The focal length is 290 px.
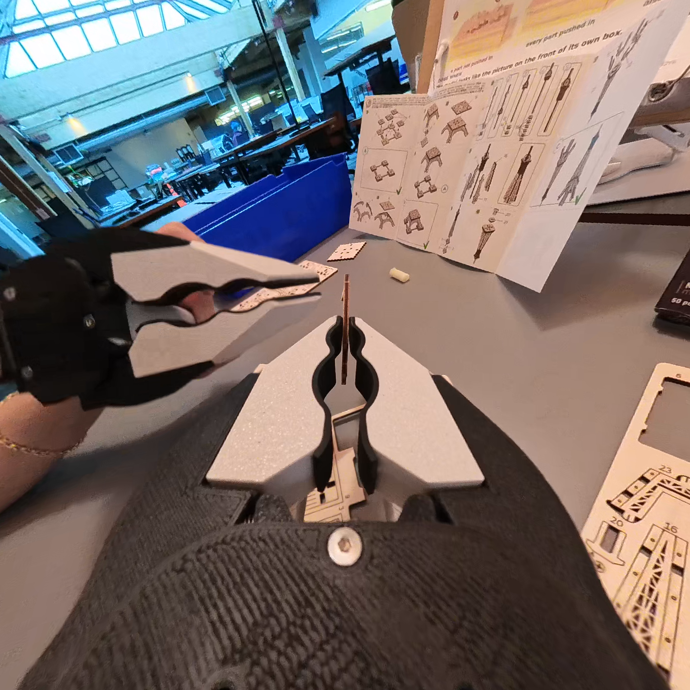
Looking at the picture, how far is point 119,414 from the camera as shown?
316 mm

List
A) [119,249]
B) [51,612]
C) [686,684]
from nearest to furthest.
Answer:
1. [686,684]
2. [119,249]
3. [51,612]

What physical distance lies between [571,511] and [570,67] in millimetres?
311

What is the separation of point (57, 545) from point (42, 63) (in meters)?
7.54

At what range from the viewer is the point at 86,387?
14.6 centimetres

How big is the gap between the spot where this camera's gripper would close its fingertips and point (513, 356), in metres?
0.13

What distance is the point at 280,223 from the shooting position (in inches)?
17.23

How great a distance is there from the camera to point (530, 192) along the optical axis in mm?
250

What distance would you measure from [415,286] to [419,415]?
24.8 centimetres

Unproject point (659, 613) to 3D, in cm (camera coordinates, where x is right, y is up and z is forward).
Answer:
(11.1, -9.5, 10.2)

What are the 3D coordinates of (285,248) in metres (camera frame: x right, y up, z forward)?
(-0.095, 0.153, 0.460)

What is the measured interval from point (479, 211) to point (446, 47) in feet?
0.68

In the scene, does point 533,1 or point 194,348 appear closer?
point 194,348

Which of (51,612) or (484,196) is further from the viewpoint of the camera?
(484,196)

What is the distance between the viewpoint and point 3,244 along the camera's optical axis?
4.01 m

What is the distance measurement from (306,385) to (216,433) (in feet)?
0.09

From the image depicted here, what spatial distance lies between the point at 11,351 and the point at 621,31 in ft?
1.43

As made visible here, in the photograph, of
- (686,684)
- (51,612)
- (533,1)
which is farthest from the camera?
(533,1)

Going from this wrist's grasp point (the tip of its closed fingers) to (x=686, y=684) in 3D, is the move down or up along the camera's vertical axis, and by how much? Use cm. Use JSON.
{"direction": "down", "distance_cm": 12.1}

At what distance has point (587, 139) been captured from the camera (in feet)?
0.64

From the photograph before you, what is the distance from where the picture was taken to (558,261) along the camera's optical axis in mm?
259

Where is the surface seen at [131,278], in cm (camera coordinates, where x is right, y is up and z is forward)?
(-10.7, 3.3, 14.5)

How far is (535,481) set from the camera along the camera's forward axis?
0.211 ft

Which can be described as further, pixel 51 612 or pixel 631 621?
pixel 51 612

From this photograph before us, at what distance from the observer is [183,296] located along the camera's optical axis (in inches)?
6.17

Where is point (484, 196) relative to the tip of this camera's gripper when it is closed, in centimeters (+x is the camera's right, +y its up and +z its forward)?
(13.5, 12.8, 12.6)

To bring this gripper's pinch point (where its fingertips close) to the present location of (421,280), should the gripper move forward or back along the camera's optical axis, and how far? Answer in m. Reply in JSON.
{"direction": "forward", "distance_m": 0.160}
